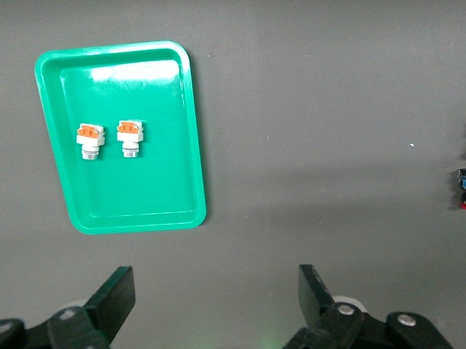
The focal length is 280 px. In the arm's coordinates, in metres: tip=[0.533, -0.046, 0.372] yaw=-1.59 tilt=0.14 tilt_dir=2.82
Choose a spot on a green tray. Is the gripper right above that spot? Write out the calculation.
Green tray: pixel (151, 192)
Spot straight below the gripper: (237, 167)
Offset right in the picture: about -0.170 m
Offset up in the picture: about -0.047 m
Picture right, in the arm's axes = (cos(yaw), sin(yaw)) = (cos(-1.59), sin(-1.59)) = (-0.019, -1.000)
Picture up, in the arm's axes = (-sin(yaw), cos(yaw)) = (1.000, -0.019)
Move = offset right * picture right + offset up * picture up = -0.170 * (-0.019, -1.000) + (-0.047) * (1.000, -0.019) = (-0.044, 0.171) m
New position = tip + move = (0.533, -0.046) + (-0.044, 0.171) = (0.489, 0.125) m
Length of the move = sqrt((-0.044)^2 + 0.171^2) = 0.177 m
Lined up (within 0.02 m)? 0.177 >= 0.02, so no
